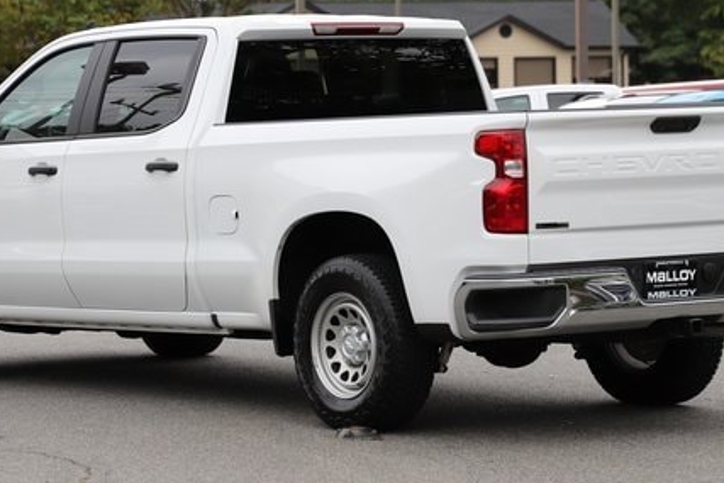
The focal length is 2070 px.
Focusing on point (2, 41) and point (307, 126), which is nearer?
point (307, 126)

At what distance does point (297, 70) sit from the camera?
10429 mm

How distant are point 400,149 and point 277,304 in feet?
3.76

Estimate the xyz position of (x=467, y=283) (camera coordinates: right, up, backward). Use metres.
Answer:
(0.44, -0.18, -8.64)

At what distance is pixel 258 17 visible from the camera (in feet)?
33.9

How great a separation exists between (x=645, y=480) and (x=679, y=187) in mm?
1600

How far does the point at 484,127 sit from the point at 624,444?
5.12 feet

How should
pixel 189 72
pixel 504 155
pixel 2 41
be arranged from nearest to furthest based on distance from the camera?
1. pixel 504 155
2. pixel 189 72
3. pixel 2 41

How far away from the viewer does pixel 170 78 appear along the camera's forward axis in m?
10.4

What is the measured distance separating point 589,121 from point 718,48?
70.9 meters

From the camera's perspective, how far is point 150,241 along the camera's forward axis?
33.6 ft

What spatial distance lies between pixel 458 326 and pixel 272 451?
989 mm

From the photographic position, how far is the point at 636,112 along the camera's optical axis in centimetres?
889

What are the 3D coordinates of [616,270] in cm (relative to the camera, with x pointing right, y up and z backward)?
(108, -12, -881)

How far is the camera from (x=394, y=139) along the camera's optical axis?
895 cm

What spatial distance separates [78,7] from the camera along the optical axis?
2025 inches

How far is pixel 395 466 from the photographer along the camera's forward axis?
27.7 feet

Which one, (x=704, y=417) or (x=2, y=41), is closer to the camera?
(x=704, y=417)

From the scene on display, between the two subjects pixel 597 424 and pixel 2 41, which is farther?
pixel 2 41

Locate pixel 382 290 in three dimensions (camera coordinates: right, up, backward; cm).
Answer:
(9, -21, -904)

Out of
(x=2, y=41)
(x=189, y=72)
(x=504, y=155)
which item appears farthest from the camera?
(x=2, y=41)

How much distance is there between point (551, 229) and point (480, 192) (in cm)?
35

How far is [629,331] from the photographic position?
9.21 metres
